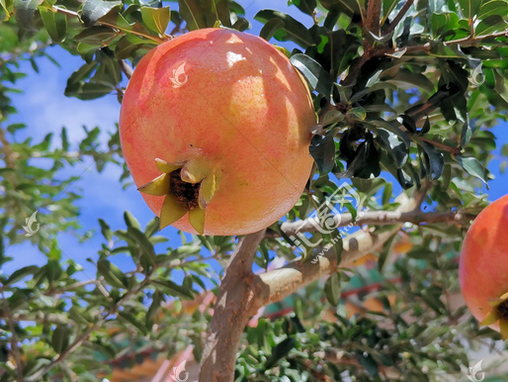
> Along the viewing direction, how far away is the ripe pomegranate at (217, 132)?
35.8 cm
> Along the viewing direction, how far away is the tree branch at (229, 337)?
47.9 cm
> Along the viewing direction, how far away is pixel (360, 62)?
43.5 cm
> Along the viewing direction, how far away is the pomegranate calyx crown at (183, 191)?
36.9 cm
> Along the viewing direction, how far away is pixel (211, 6)?
41.3 cm
